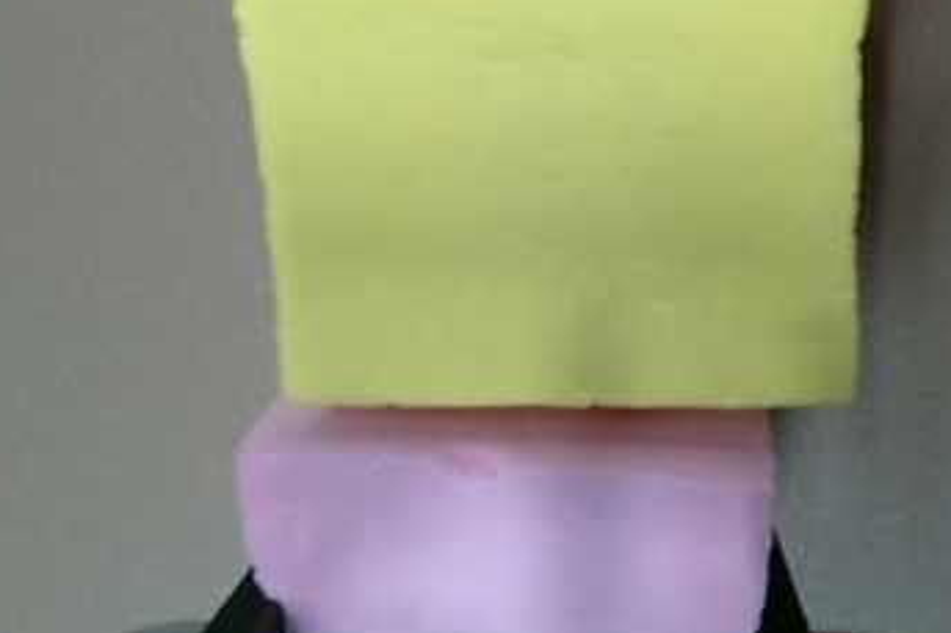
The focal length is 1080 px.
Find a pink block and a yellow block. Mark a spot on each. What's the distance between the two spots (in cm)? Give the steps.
Pink block: at (521, 590), depth ≈ 12.0 cm
Yellow block: at (551, 62), depth ≈ 10.4 cm
Difference in the image plane ≈ 5.7 cm
Depth difference = 12.0 - 10.4 = 1.6 cm
Straight-line distance = sqrt(difference in the image plane^2 + depth difference^2) = sqrt(5.7^2 + 1.6^2) = 5.9 cm
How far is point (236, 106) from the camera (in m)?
0.173
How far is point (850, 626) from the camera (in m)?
0.191
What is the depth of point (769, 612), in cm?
12.8
